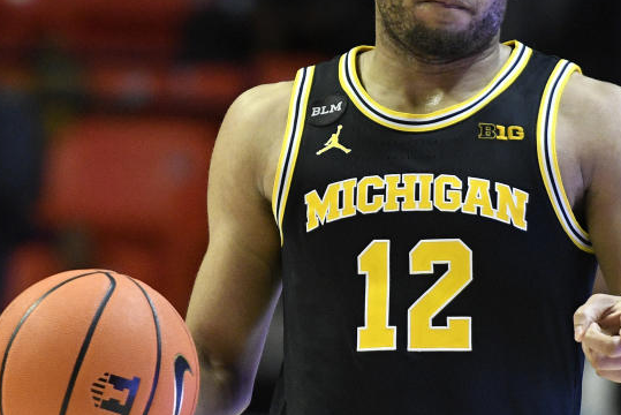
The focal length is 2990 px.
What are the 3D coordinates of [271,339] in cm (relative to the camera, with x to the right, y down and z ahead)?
(-20, 69, 1563)

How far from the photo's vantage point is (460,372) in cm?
589

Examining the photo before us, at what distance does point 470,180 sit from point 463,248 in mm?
141

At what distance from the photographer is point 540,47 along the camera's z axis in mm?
17473

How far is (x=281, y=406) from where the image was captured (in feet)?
21.3

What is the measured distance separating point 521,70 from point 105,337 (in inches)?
43.7

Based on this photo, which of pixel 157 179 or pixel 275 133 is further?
pixel 157 179

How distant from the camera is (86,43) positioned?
19555mm

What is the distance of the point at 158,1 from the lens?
1930 centimetres

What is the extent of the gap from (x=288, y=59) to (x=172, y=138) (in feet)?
4.38

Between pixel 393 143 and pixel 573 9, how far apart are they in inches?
480

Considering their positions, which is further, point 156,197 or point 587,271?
point 156,197

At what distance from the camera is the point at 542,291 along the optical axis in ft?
19.6

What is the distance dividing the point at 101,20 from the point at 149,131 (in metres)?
3.60

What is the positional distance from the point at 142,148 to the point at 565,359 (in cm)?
999

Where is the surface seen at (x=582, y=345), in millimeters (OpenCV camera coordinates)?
(497, 252, 5464)

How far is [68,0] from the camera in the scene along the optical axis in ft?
64.1

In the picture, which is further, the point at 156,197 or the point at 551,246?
the point at 156,197

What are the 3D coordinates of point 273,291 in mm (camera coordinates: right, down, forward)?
(-83, 188, 6758)

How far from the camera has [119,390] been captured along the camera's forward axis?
5843mm

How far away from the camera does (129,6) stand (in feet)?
63.7
